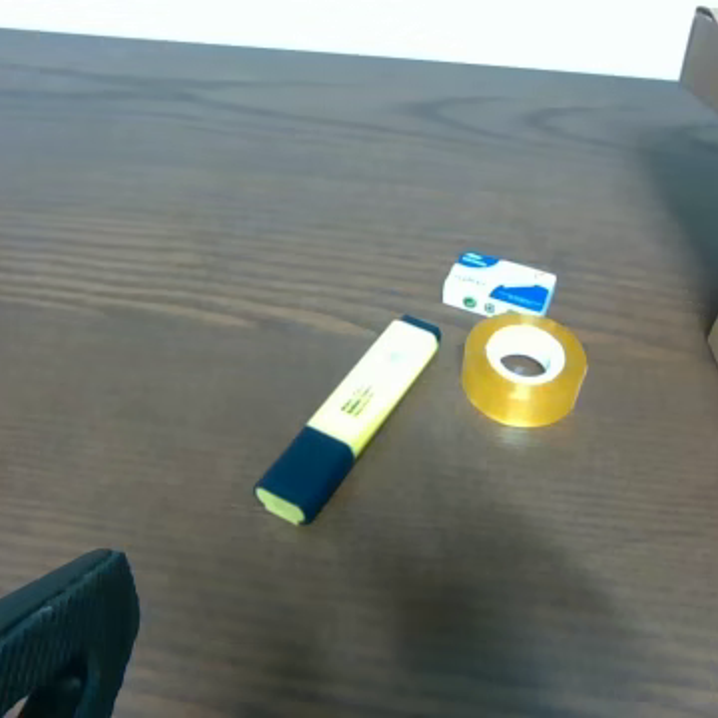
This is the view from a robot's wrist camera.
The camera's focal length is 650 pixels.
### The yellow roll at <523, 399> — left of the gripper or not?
no

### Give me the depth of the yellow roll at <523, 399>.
around 281 millimetres

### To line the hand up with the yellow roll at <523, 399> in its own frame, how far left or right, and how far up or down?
42 millimetres to the right, 67 millimetres down

